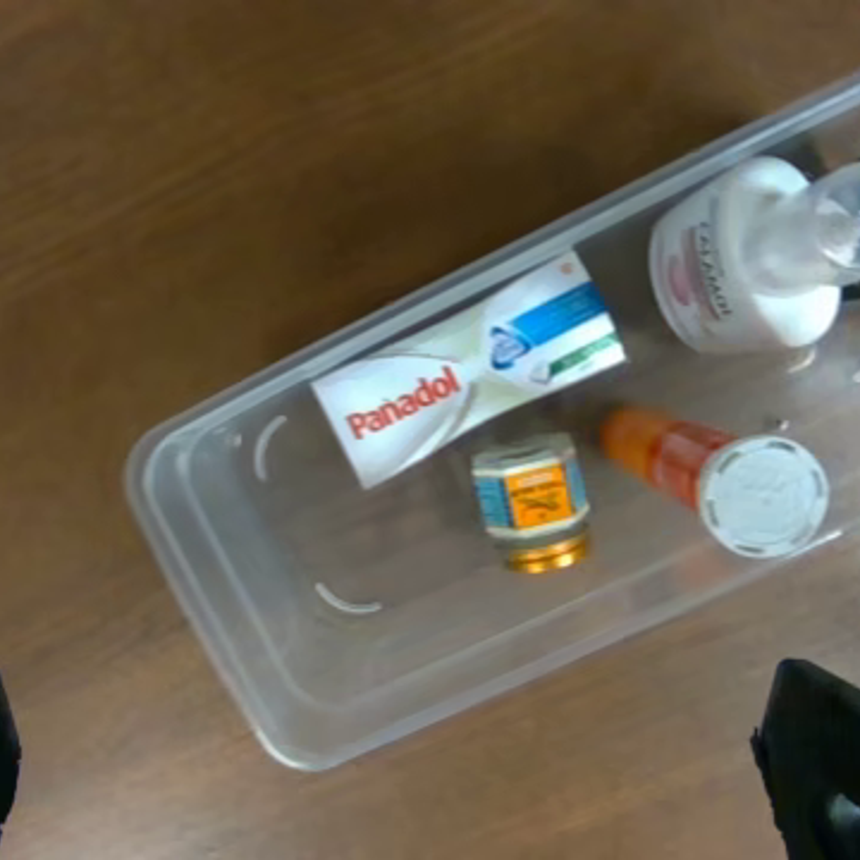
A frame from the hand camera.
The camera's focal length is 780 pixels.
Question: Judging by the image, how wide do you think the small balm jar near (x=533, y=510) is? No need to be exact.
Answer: 4cm

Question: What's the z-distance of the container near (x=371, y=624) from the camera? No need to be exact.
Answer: 37cm

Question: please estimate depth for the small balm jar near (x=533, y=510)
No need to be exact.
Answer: 31cm

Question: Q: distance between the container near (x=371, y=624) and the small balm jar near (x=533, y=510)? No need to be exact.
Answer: 10cm

